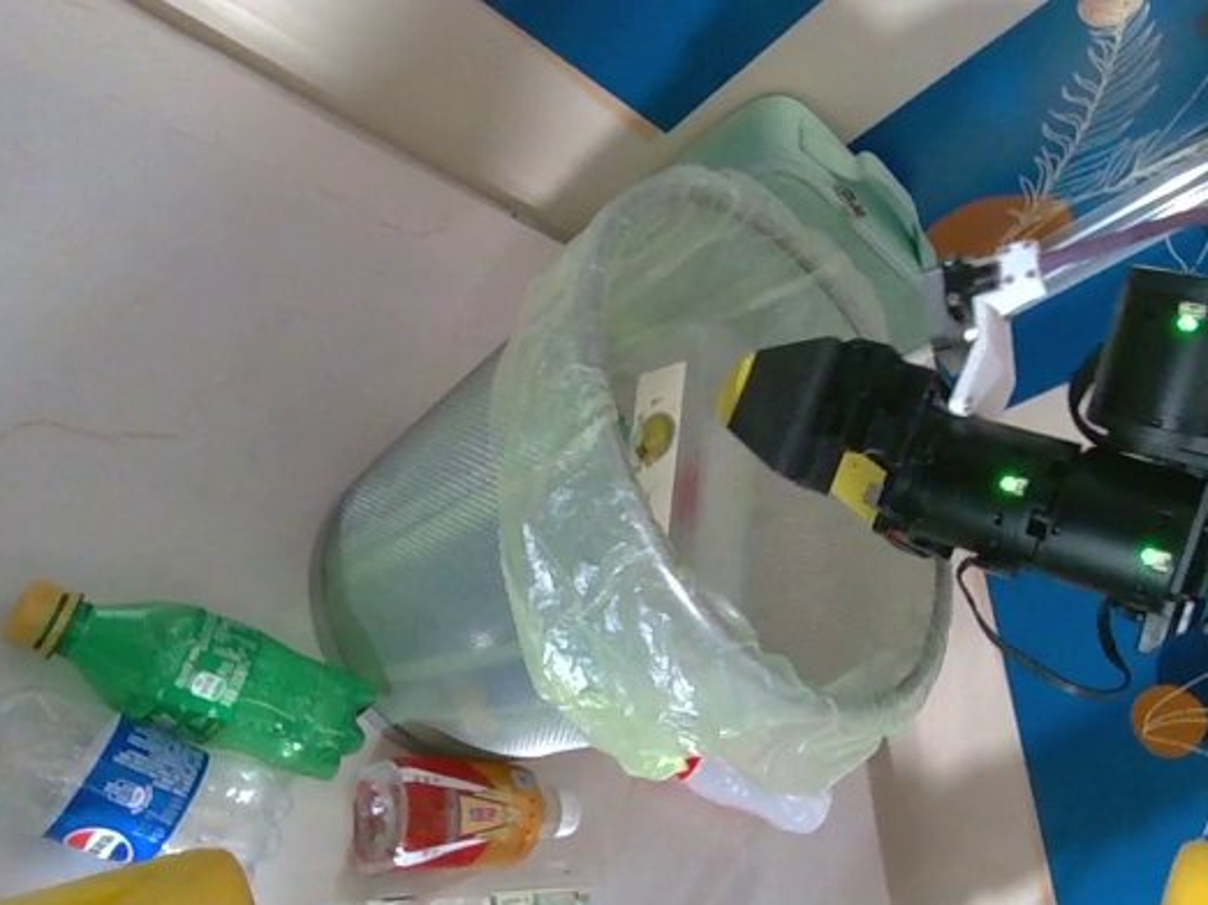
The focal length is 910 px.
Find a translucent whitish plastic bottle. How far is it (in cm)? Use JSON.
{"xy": [49, 764], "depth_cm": 36.4}
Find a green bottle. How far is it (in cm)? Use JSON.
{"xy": [183, 670], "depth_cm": 40.8}
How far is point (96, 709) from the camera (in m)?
0.392
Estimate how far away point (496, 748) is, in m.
0.512
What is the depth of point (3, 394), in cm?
44.2
